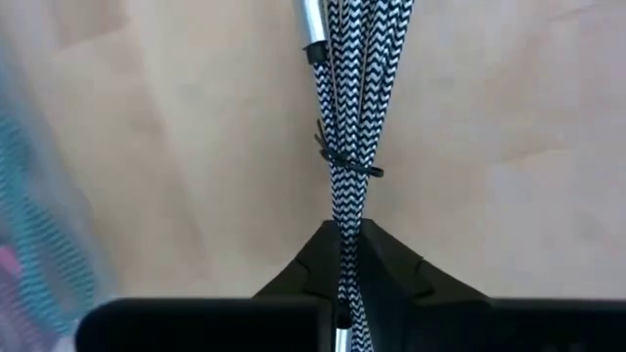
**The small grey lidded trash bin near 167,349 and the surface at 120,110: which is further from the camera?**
not found

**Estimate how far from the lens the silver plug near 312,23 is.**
approx. 9.6 cm

